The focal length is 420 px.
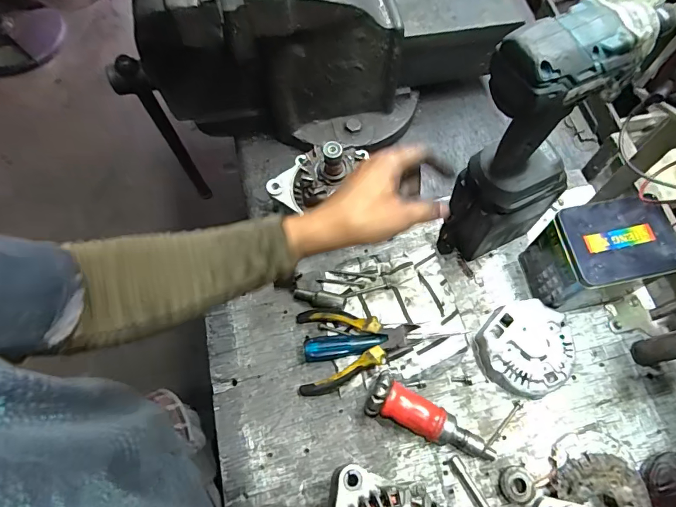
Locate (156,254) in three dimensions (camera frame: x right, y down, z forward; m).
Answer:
(-0.159, 0.001, 0.391)

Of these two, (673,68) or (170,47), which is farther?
(170,47)

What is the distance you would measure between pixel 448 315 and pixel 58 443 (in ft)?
1.350

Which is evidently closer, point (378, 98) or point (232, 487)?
point (232, 487)

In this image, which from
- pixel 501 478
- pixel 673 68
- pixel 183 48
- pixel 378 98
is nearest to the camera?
pixel 673 68

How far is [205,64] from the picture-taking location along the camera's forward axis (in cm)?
54.1

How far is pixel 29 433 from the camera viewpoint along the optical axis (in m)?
0.254

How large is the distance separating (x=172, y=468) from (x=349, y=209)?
0.897 ft

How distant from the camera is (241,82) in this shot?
0.564 meters

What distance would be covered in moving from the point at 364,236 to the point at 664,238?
13.57 inches

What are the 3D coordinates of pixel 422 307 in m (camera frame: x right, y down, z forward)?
(0.109, 0.069, 0.535)

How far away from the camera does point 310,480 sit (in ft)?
1.565

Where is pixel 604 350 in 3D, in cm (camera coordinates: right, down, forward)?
(34.3, 12.5, 51.7)

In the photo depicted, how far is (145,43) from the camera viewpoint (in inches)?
20.25

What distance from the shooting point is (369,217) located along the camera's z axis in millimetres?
380

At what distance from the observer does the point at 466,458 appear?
1.564ft

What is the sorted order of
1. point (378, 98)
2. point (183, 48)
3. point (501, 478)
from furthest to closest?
point (378, 98), point (183, 48), point (501, 478)

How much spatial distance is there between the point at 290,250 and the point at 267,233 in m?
0.025

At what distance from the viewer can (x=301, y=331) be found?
1.787 feet

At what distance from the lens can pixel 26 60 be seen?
1.948 m

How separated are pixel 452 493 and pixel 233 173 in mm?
1564

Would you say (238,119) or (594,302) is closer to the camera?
(594,302)

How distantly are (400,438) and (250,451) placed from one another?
0.173 m
